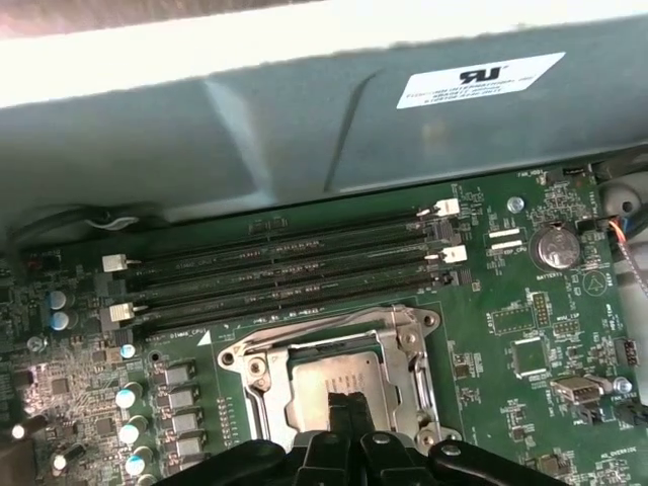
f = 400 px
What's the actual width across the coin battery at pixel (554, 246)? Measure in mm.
Something like 23 millimeters.
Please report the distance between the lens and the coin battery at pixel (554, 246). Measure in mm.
Depth: 187 millimeters.
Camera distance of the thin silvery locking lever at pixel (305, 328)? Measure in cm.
Maybe 18.1 centimeters.
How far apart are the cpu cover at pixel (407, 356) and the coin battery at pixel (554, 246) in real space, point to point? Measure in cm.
Roughly 8.7 centimeters in a straight line.
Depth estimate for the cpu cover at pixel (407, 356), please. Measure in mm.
The depth is 180 millimeters.
